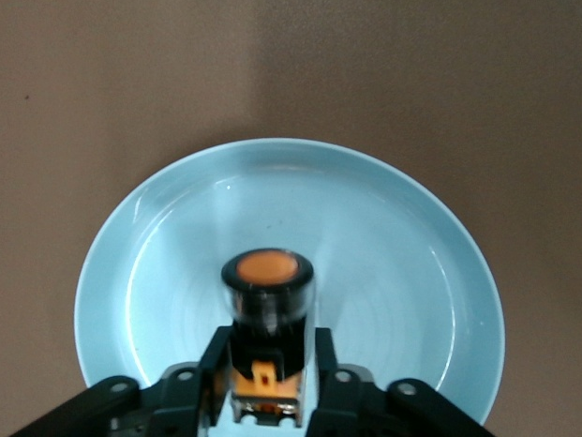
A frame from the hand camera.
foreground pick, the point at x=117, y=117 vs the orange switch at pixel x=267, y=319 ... the orange switch at pixel x=267, y=319
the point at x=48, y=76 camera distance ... 6.1 inches
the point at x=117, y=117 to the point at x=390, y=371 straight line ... 6.6 inches
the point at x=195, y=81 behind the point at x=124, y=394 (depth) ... 1.8 inches
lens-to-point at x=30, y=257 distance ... 6.9 inches
